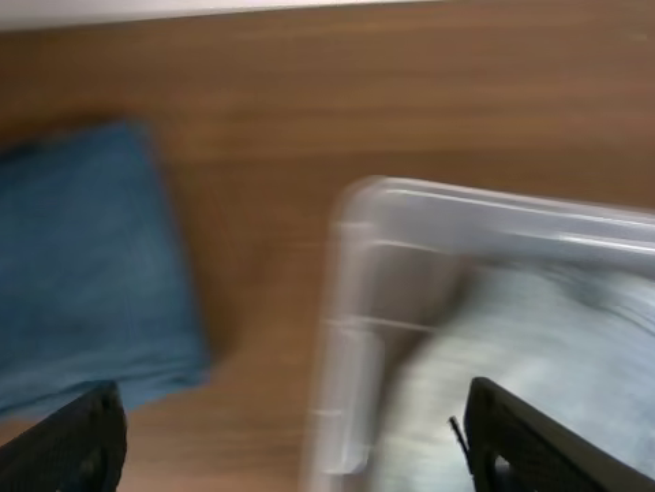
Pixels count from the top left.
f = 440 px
How far is the spot at pixel <48, 261> from where the picture was taken?
Answer:
35.0 centimetres
In terms of distance from the camera, does the spot at pixel <583, 380> exceed the spot at pixel <354, 146>? Yes or no?
Answer:
no
How far does the spot at pixel <381, 375> lie from the point of view of this shot?
Answer:
37.8 centimetres
20 centimetres — is the spot at pixel <150, 118> closer than that to the camera? Yes or no?
Answer:
no
Distance between the spot at pixel <381, 375> and the spot at pixel <150, 118> please
Answer:
32.0 centimetres
